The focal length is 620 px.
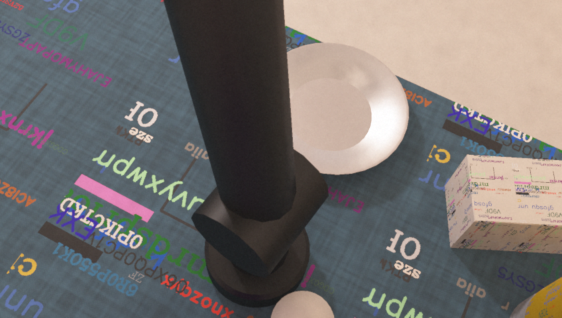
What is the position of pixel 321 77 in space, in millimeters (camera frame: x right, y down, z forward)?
(46, -91, 698)

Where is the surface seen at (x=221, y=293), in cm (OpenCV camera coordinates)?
(-5.5, 12.4, 57.7)

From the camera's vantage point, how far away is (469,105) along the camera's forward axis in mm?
1575

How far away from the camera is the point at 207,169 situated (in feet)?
2.108

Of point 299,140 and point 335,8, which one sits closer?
point 299,140

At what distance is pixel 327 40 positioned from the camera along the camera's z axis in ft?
5.378

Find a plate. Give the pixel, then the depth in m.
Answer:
[344, 107], 0.682 m

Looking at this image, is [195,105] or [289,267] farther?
[289,267]

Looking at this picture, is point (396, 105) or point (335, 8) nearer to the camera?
point (396, 105)

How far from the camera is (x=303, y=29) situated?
1.651m

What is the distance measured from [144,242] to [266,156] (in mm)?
270

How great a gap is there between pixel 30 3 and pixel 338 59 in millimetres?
363

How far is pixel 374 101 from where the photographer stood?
0.685 metres

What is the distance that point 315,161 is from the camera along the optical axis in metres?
0.638

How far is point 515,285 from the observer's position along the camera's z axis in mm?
607

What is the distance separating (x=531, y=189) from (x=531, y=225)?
0.035 meters

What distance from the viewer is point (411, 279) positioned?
0.603 m

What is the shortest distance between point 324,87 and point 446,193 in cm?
17.5
